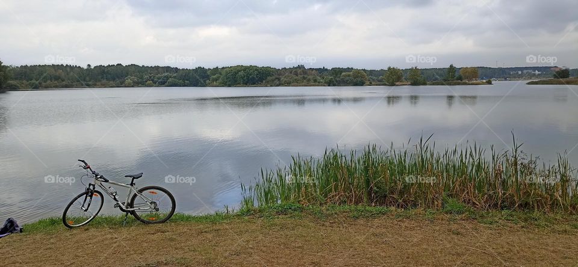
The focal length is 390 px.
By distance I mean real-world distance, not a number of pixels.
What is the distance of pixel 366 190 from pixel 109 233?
168 inches

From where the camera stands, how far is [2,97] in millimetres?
49344

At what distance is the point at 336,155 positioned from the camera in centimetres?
777

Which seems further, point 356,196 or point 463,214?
point 356,196

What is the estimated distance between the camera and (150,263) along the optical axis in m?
4.28

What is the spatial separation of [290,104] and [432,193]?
30.6 m

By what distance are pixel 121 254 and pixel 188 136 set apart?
14.1 metres

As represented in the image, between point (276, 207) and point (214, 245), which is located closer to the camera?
point (214, 245)

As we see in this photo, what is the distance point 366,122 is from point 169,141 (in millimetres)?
11019

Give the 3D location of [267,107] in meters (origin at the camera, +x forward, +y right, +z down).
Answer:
(33.94, -1.89, -2.20)

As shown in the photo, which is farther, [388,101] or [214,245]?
[388,101]

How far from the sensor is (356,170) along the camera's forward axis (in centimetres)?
754

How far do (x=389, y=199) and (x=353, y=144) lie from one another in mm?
8089

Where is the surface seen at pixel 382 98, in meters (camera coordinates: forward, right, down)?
(44.97, 10.62, -4.02)

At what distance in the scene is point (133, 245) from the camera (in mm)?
4875

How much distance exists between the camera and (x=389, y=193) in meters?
7.09

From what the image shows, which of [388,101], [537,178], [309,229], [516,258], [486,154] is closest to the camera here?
[516,258]

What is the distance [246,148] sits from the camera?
15.2 meters

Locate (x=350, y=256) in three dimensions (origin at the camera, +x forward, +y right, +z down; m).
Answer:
(4.41, 0.68, 1.38)

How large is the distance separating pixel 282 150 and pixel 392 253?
10.3m

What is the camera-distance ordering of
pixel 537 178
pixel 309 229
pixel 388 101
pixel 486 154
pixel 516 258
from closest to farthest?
pixel 516 258
pixel 309 229
pixel 537 178
pixel 486 154
pixel 388 101

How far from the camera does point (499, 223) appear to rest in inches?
218

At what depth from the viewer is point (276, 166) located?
11.9 meters
